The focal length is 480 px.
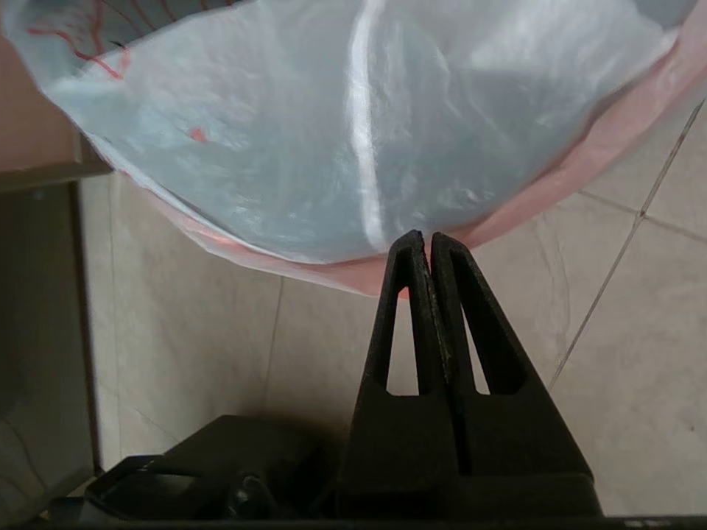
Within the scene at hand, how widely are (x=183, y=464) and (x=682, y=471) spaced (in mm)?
466

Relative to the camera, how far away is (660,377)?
0.357 m

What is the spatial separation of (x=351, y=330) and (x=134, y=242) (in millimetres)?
359

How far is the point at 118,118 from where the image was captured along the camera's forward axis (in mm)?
169

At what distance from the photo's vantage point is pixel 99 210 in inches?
27.94

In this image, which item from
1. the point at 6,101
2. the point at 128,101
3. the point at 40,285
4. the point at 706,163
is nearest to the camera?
the point at 128,101

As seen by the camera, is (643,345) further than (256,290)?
No

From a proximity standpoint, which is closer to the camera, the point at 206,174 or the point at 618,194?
the point at 206,174

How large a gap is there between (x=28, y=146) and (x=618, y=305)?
0.642m

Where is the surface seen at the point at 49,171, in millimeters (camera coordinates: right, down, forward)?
(-365, -113, 601)

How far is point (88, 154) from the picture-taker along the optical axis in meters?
0.636

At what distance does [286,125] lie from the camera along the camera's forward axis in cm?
15.0

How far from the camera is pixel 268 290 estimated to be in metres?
0.573

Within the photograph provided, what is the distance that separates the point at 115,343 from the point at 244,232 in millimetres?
737

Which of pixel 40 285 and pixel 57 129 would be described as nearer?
pixel 57 129

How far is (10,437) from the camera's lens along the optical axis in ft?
3.063

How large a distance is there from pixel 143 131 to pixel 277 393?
0.503 m

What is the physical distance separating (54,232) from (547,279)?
2.356 ft

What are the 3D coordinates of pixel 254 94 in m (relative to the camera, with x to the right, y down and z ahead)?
(-0.030, -0.053, 0.150)

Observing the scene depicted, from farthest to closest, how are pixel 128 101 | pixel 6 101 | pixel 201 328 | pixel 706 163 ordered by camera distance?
1. pixel 201 328
2. pixel 6 101
3. pixel 706 163
4. pixel 128 101

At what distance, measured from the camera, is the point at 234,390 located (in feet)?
2.204

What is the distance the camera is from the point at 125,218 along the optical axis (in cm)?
68.1

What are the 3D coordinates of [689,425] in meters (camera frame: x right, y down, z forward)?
(0.266, 0.127, 0.354)
